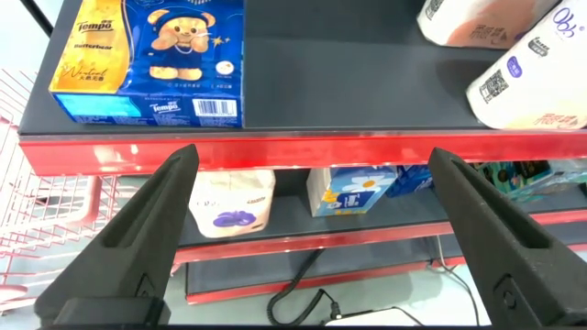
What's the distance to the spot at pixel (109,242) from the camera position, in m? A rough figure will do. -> 0.08 m.
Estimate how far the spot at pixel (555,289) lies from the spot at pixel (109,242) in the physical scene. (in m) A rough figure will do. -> About 0.11 m apart.
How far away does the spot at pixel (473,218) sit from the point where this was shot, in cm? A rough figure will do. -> The camera is 10 cm from the spot at pixel (473,218).
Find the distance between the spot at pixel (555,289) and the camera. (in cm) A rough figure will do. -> I'd estimate 7 cm.
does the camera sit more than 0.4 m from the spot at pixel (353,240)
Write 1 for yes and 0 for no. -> 1
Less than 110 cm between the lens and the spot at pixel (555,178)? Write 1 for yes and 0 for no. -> 1
